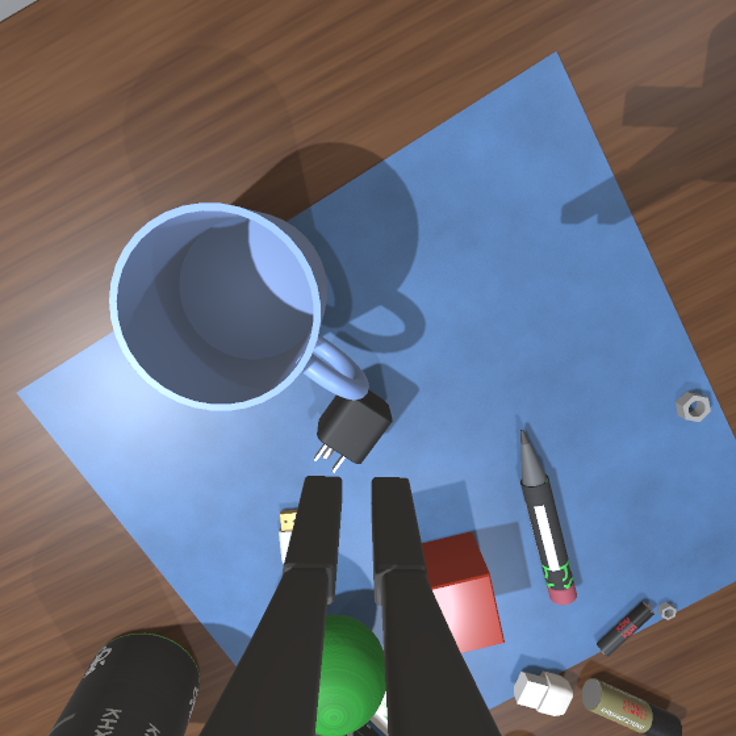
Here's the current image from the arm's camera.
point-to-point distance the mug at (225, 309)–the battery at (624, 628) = 0.34 metres
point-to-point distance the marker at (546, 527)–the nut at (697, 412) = 0.12 metres
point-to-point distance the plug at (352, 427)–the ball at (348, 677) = 0.15 metres
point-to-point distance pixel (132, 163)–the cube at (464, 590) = 0.30 metres
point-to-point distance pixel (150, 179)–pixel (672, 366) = 0.33 metres
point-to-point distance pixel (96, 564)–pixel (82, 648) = 0.07 metres
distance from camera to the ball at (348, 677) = 0.32 metres
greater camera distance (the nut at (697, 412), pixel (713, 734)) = pixel (713, 734)
